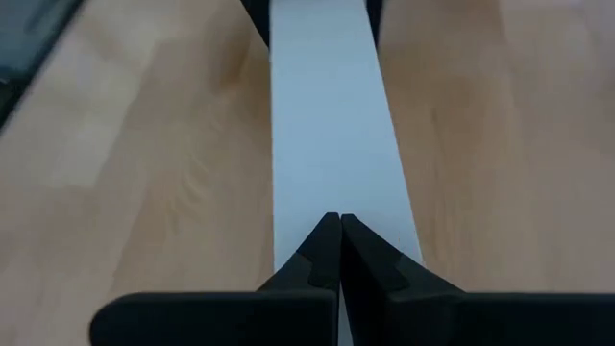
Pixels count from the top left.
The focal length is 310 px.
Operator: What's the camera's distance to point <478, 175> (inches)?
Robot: ~5.0 in
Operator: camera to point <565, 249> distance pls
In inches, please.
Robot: ~4.4 in
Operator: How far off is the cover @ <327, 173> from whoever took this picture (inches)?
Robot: ~4.3 in
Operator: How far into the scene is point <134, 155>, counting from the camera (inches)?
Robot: ~6.7 in
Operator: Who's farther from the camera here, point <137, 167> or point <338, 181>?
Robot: point <137, 167>
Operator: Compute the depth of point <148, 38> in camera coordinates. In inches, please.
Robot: ~7.8 in
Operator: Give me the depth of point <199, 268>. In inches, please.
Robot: ~5.6 in
